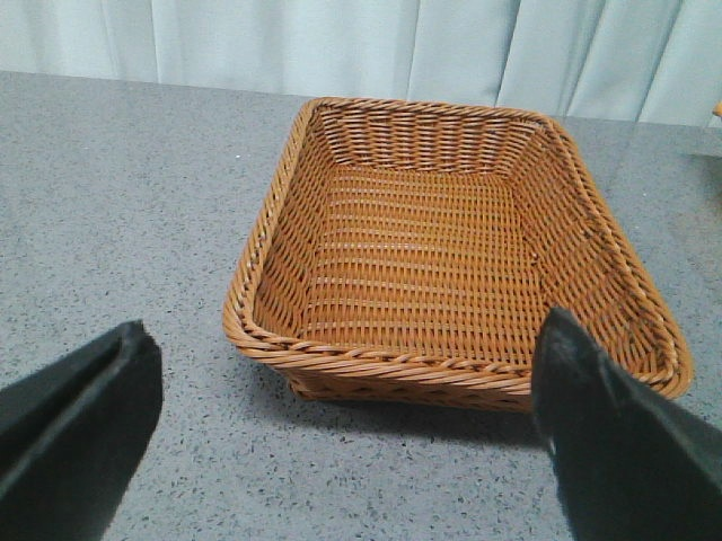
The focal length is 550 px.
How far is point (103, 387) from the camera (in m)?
0.079
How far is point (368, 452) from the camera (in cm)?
29.8
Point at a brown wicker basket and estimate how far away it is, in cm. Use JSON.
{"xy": [283, 351], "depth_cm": 26.2}
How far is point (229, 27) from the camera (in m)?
0.669
